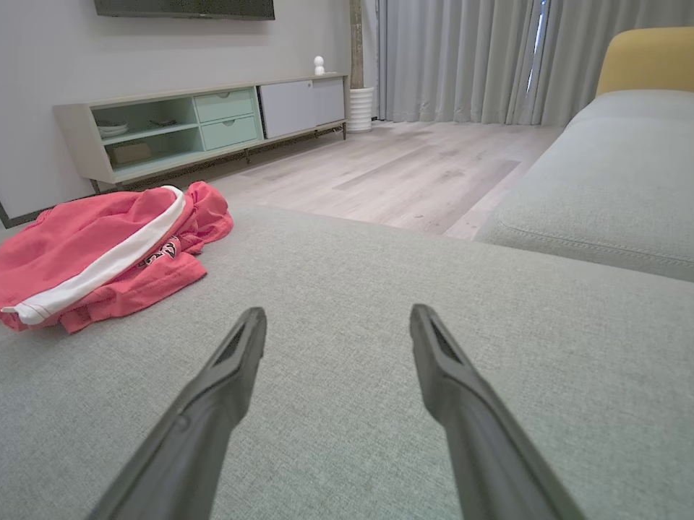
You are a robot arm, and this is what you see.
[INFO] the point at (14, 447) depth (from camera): 20.2 centimetres
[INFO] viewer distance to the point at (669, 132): 92.3 centimetres
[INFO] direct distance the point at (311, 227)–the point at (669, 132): 100.8 centimetres
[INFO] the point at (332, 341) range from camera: 25.1 centimetres
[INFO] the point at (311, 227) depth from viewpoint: 47.4 centimetres
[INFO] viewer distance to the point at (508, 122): 334.0 centimetres
